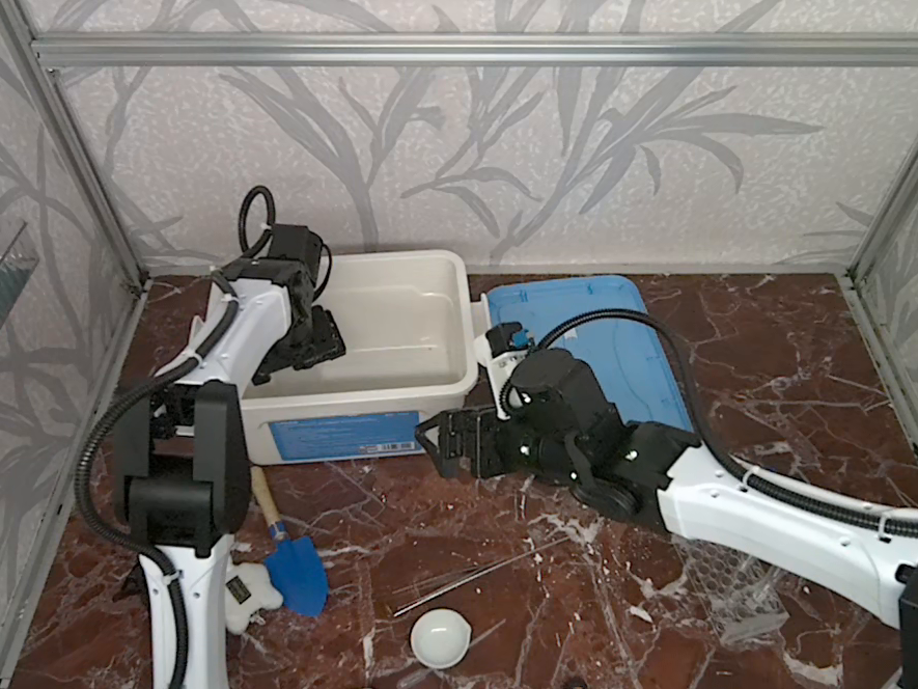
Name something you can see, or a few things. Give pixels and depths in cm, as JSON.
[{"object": "thin metal rod", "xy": [539, 544], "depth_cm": 94.2}, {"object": "wooden handled blue brush", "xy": [296, 565], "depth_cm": 91.8}, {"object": "aluminium frame profile", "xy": [49, 53], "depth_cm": 95.5}, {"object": "white molecule model", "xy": [247, 588], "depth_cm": 86.2}]
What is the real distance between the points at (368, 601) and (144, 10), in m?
0.768
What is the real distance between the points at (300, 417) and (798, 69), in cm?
79.4
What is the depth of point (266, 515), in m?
0.951
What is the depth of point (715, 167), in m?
1.143
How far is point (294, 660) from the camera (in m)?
0.853
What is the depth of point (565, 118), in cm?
107.5
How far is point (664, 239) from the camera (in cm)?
124.6
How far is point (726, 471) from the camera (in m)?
0.568
